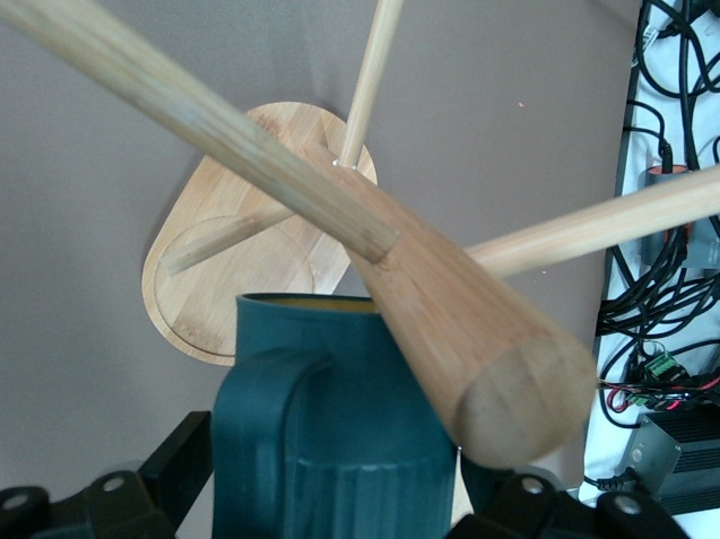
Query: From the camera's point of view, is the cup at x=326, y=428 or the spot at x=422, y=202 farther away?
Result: the spot at x=422, y=202
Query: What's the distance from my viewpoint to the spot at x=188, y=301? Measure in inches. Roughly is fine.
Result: approx. 13 inches
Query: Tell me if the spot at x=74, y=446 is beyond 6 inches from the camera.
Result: yep
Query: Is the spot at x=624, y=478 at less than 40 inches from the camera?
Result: yep
